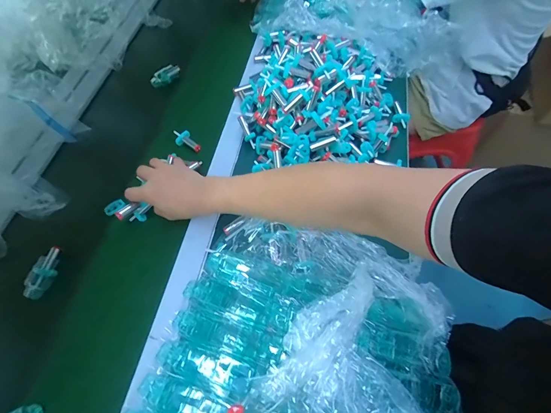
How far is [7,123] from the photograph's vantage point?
0.50m

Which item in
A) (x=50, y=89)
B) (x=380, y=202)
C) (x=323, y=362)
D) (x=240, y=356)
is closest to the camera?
(x=380, y=202)

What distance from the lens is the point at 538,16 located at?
23.09 inches

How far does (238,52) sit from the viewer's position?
1.01 meters

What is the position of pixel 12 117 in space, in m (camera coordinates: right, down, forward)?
(-0.444, -0.151, 0.506)

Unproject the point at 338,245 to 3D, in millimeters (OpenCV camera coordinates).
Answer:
(89, 55, 423)

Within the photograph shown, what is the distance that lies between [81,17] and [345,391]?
2.987 feet

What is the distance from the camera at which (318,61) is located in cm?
49.7

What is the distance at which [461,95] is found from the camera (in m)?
0.75

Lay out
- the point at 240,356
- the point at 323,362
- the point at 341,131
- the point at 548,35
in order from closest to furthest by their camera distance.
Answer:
1. the point at 323,362
2. the point at 240,356
3. the point at 341,131
4. the point at 548,35

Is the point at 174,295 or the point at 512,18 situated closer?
the point at 174,295

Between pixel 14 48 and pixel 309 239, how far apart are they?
74.4 cm

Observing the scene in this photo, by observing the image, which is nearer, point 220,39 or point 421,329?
point 421,329

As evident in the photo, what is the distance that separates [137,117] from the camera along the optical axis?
830mm

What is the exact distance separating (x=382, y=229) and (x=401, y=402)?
0.630 ft

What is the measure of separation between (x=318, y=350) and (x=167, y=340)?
0.20m

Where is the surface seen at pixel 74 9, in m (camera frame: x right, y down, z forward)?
(-0.455, -0.448, 0.679)

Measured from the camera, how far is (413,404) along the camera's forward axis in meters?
0.32

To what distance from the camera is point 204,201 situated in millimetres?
410

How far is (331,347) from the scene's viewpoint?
333mm

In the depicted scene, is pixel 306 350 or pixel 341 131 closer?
pixel 306 350

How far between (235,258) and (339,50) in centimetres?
41.6

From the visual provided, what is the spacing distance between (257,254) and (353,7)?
508 millimetres
